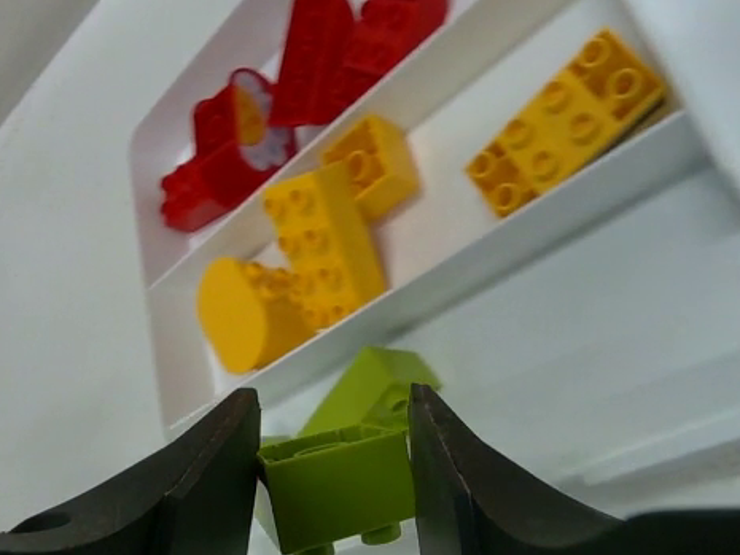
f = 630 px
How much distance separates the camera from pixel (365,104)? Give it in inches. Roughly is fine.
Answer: around 10 in
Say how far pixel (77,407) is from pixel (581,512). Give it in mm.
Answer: around 447 mm
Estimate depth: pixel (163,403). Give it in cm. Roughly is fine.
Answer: around 31 cm
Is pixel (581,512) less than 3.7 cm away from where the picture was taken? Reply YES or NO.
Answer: NO
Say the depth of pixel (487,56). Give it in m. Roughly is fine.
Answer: around 0.25 m
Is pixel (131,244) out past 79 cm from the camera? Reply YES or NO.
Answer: NO
